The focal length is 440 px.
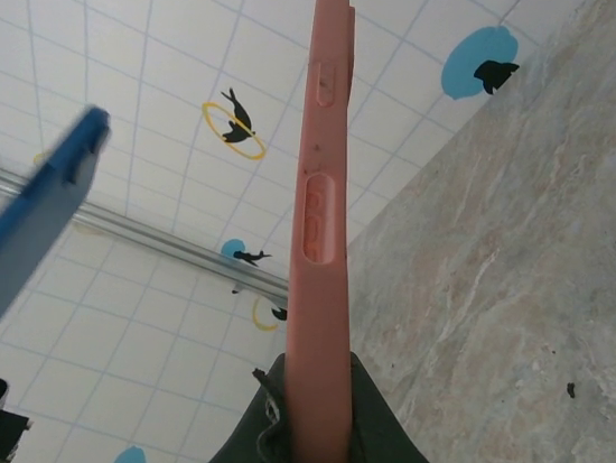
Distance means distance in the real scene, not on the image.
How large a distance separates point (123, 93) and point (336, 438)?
0.610 metres

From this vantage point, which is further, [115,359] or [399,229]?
[115,359]

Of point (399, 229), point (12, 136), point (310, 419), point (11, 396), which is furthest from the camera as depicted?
point (12, 136)

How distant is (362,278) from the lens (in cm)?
60.4

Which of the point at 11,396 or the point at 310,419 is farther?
the point at 11,396

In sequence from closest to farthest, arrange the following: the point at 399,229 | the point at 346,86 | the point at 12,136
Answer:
the point at 346,86
the point at 399,229
the point at 12,136

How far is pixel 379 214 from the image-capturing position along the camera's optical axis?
2.095 ft

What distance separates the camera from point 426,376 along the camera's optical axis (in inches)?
14.67

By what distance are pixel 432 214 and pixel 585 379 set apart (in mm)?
262

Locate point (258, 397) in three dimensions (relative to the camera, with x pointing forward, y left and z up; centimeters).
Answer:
(7.4, 0.8, -2.7)

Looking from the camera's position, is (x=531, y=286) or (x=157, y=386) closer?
(x=531, y=286)

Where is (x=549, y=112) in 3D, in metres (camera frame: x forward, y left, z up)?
(0.348, -0.195, 0.096)

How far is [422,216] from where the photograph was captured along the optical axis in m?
0.500

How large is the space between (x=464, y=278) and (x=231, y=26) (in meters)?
0.357

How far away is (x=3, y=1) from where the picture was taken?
19.84 inches

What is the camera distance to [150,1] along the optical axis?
0.469 metres

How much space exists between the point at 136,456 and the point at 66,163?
0.636 m

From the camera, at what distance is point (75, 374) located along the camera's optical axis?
2.258ft

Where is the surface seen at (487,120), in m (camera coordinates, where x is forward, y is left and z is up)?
(0.439, -0.182, 0.112)

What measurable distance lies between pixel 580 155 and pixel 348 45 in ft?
0.821

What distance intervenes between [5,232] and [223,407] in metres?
0.673

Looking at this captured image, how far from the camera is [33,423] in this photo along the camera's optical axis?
25.08 inches

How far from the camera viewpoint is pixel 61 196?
18.1 centimetres
